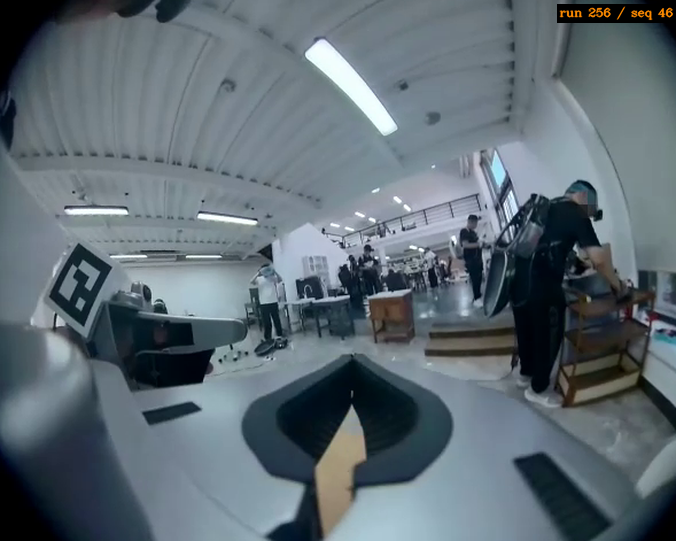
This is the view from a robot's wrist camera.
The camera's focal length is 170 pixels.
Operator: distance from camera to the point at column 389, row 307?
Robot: The depth of the point at column 389, row 307 is 2.45 m.
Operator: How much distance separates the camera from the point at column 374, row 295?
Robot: The point at column 374, row 295 has a depth from the camera of 2.71 m.
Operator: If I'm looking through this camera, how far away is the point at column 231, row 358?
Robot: The distance from the camera to the point at column 231, row 358 is 2.62 m.
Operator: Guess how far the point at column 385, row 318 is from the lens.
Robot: The distance between the lens and the point at column 385, row 318 is 2.51 m.
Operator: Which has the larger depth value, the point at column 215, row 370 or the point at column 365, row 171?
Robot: Between the point at column 215, row 370 and the point at column 365, row 171, the more distant from the lens is the point at column 365, row 171.
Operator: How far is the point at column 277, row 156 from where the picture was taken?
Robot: Along the camera's viewing axis, the point at column 277, row 156 is 2.11 m out.
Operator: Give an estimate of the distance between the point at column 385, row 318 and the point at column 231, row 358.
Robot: The straight-line distance between the point at column 385, row 318 and the point at column 231, row 358 is 2.71 m.
